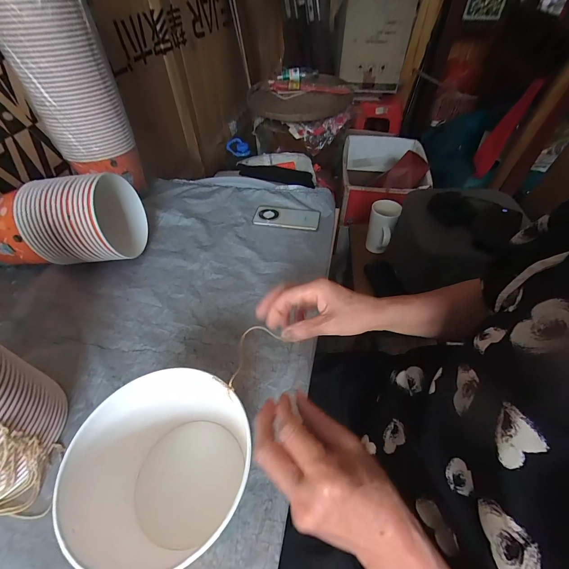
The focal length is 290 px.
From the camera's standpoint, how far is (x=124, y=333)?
1.611 ft

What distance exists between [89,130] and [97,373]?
51.3 centimetres

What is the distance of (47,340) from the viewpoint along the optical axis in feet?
1.571

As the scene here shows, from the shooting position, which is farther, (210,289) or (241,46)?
(241,46)

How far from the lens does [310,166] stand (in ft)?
3.850

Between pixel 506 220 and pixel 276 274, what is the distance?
523 mm

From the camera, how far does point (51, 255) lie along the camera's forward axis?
0.527 m

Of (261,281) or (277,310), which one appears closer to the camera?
(277,310)

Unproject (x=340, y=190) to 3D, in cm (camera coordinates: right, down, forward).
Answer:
(24.6, -41.1, 125.0)

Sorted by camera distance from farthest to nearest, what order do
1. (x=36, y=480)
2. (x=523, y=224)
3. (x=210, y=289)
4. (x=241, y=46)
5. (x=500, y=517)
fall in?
(x=241, y=46)
(x=523, y=224)
(x=210, y=289)
(x=36, y=480)
(x=500, y=517)

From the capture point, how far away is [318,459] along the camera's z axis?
8.46 inches

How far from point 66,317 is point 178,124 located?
0.844 metres

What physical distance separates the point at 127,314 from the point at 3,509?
282 millimetres

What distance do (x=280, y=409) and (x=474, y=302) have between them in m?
0.306

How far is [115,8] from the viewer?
0.724 metres

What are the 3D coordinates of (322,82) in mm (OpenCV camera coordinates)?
(202, -1058, 1494)

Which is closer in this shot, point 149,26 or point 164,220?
point 164,220

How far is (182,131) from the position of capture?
1086 millimetres

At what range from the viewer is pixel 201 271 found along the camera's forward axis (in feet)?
1.941

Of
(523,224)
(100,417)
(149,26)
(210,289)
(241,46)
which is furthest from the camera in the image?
(241,46)

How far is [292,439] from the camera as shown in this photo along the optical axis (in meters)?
0.230

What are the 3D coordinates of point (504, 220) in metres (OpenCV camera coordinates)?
(0.487, -0.141, 0.631)

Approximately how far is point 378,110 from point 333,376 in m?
2.173
